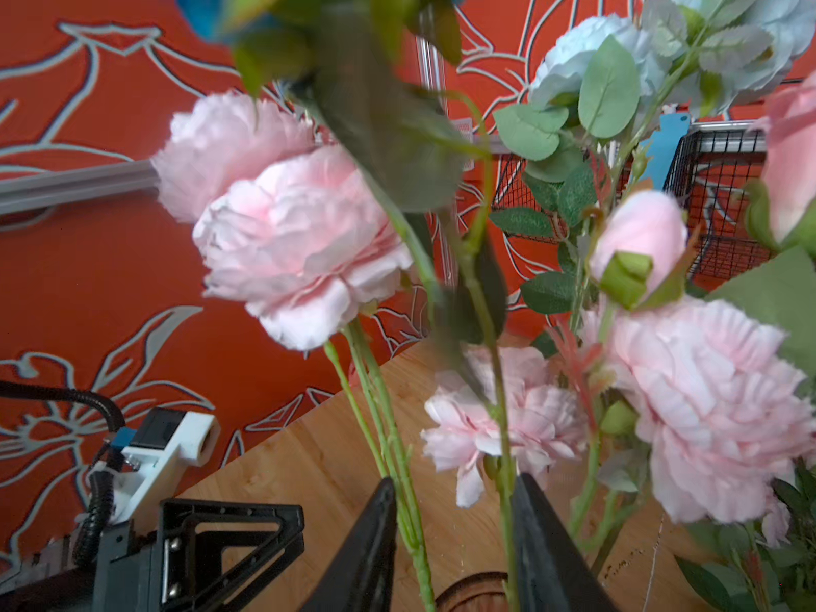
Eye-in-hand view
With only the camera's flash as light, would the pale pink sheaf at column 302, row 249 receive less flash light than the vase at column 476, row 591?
no
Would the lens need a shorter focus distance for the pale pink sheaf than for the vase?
yes
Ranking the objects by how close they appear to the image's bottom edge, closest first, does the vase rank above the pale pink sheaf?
yes
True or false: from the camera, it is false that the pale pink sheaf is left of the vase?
false
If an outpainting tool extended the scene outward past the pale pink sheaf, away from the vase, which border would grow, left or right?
left
